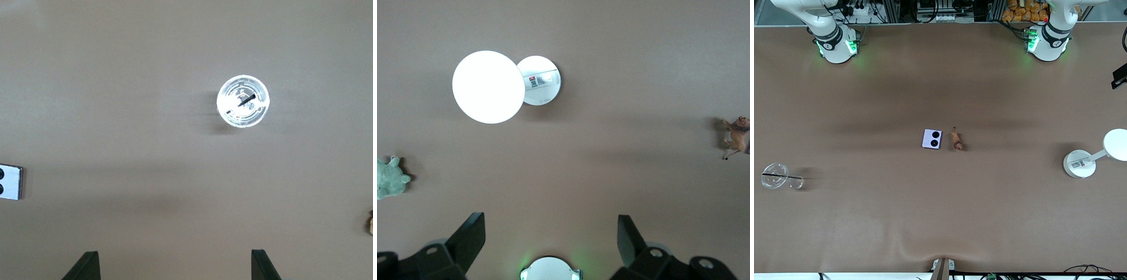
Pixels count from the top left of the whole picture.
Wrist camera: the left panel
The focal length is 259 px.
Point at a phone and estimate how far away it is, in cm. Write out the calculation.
Pixel: (6, 182)
Edge pixels: (3, 198), (7, 164)
Span in pixels = √((7 − 3)² + (198 − 164)²) = 34 px
Actual span ≈ 9.0 cm
Depth = focal length × actual span ÷ span in pixels = 259 × 9.0 ÷ 34 = 68.6 cm
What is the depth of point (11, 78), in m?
0.636
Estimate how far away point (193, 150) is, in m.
0.640
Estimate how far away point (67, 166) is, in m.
0.659
